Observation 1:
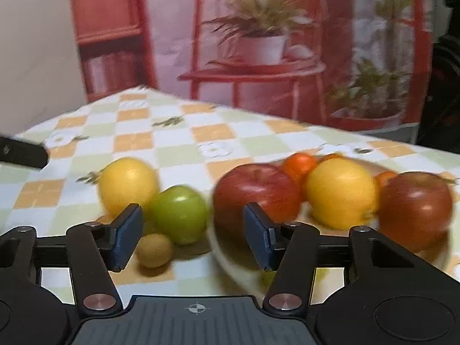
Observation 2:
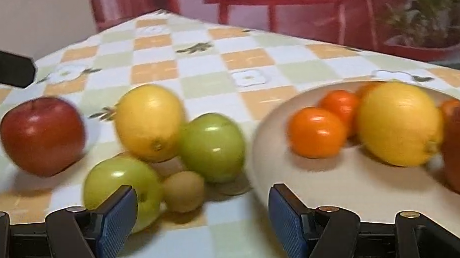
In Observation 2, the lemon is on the left.
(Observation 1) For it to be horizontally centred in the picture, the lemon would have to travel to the left.
